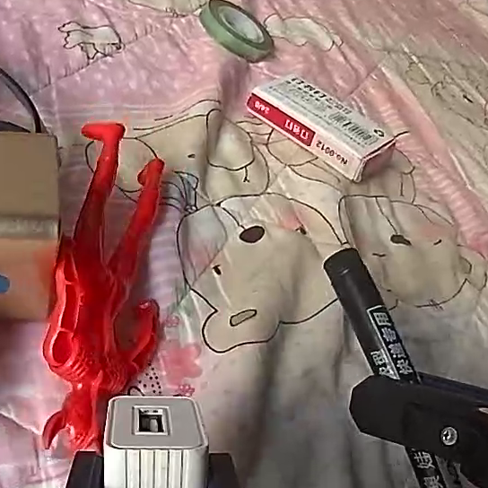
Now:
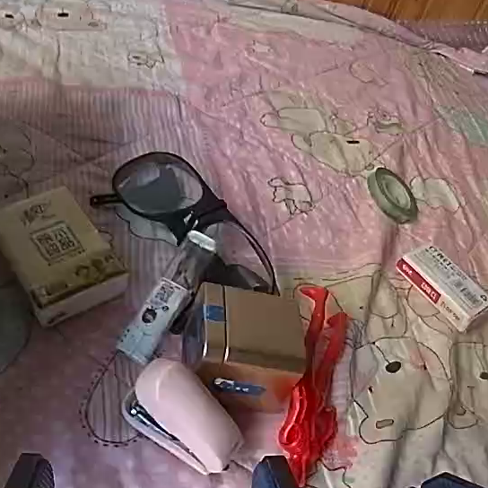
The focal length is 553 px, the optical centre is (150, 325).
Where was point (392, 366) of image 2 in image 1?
[250, 233]
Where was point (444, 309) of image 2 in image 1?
[323, 151]
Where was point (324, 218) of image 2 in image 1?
[137, 59]
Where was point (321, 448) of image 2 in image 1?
[131, 367]
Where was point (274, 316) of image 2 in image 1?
[6, 158]
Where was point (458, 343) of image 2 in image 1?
[351, 196]
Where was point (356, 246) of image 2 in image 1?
[184, 86]
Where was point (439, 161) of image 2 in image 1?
[302, 2]
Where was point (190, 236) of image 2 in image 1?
out of view
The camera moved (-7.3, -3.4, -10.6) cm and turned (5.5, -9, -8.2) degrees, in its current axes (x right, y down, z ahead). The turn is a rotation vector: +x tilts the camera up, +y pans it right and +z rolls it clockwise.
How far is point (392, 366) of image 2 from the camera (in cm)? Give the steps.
Same point in image 1: (250, 233)
Lens distortion: too large to triangulate
Depth ≈ 32.4 cm
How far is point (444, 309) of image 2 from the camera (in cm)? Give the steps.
Same point in image 1: (323, 151)
Lens distortion: too large to triangulate
Depth ≈ 34.5 cm
